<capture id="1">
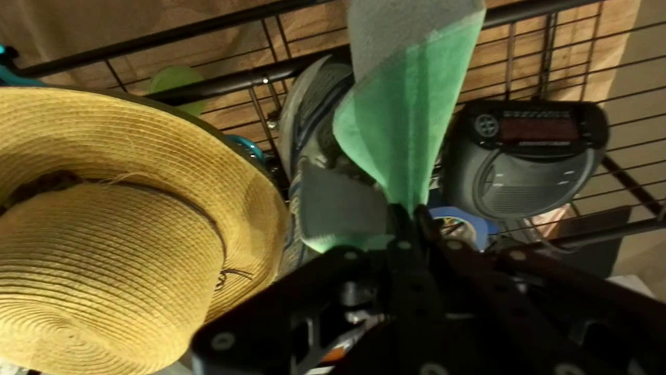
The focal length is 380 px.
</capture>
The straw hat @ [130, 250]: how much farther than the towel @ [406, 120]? 109 millimetres
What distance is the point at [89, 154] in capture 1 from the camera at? 294 millimetres
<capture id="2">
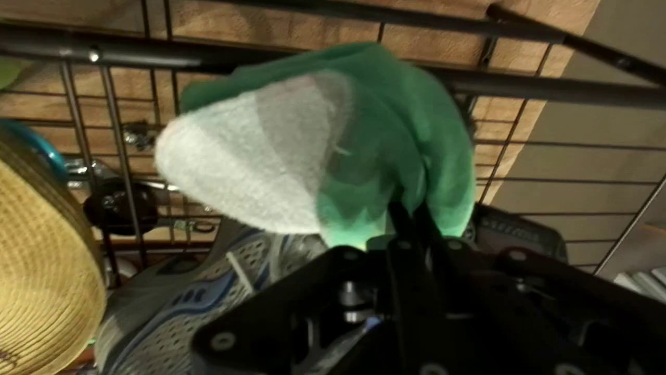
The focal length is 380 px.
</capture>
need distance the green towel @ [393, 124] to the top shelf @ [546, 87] 114 millimetres
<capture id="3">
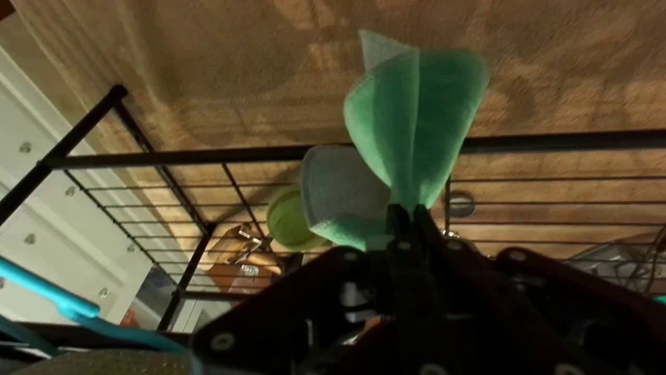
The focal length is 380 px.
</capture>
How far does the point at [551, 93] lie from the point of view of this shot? 396 millimetres
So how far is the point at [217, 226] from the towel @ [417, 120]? 592 millimetres
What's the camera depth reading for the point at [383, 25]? 375 millimetres
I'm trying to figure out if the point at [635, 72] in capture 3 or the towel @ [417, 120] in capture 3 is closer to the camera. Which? The towel @ [417, 120] in capture 3
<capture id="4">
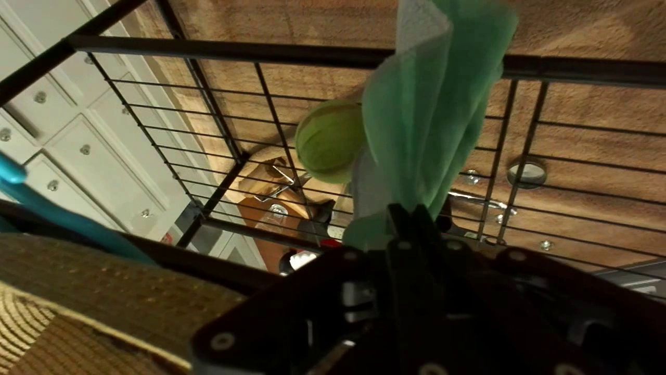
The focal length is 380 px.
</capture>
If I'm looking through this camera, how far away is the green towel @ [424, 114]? 154 millimetres
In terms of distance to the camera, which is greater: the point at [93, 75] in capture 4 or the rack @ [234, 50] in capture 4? The point at [93, 75] in capture 4
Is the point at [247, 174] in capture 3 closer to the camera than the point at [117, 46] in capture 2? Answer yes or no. No
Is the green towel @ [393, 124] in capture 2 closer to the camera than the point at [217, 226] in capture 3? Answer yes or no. Yes
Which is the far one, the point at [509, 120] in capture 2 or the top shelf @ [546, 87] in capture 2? The point at [509, 120] in capture 2
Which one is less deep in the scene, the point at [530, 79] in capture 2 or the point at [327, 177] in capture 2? The point at [327, 177] in capture 2
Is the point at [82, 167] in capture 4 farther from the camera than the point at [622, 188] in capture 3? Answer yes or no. Yes
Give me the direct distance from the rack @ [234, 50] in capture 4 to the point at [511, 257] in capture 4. 242 millimetres
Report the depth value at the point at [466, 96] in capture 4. 160 millimetres
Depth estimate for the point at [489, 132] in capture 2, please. 620 millimetres
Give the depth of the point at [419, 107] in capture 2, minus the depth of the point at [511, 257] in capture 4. 37 millimetres
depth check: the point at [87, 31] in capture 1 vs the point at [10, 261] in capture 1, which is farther The point at [87, 31] in capture 1
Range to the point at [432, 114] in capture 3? 162 millimetres
